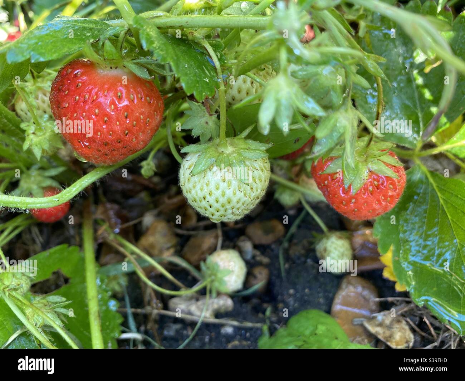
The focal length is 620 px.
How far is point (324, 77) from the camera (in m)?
0.157
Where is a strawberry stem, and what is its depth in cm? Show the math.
Position in the image: (200, 21)
Opposite edges: (108, 21), (269, 22)
Span in the image = sqrt((269 - 108)**2 + (22 - 21)**2) = 161 px
Physical span ~ 4.3 cm
Distance from the camera = focal length * physical span / span in the image = 620 * 4.3 / 161 = 16.6 cm
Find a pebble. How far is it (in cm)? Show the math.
Position in the image: (355, 306)
Opposite edges: (354, 276), (355, 342)
Span in the image = sqrt((355 - 354)**2 + (342 - 276)**2) = 66 px
Physical span ~ 2.6 cm
Distance from the camera = focal length * physical span / span in the image = 620 * 2.6 / 66 = 24.4 cm
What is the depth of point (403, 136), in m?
0.230
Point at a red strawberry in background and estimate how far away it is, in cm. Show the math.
Position in the image: (106, 110)
Opposite edges: (54, 81), (152, 136)
Span in the image = sqrt((152 - 54)**2 + (136 - 81)**2) = 112 px
Physical span ~ 3.3 cm
Distance from the camera = focal length * physical span / span in the image = 620 * 3.3 / 112 = 18.3 cm
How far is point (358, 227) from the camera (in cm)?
25.8
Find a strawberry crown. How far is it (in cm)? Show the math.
Position in the image: (227, 154)
Opposite edges: (181, 152), (271, 145)
Span in the image = sqrt((271 - 181)**2 + (152 - 145)**2) = 90 px
Physical span ~ 2.6 cm
Distance from the camera = focal length * physical span / span in the image = 620 * 2.6 / 90 = 17.9 cm
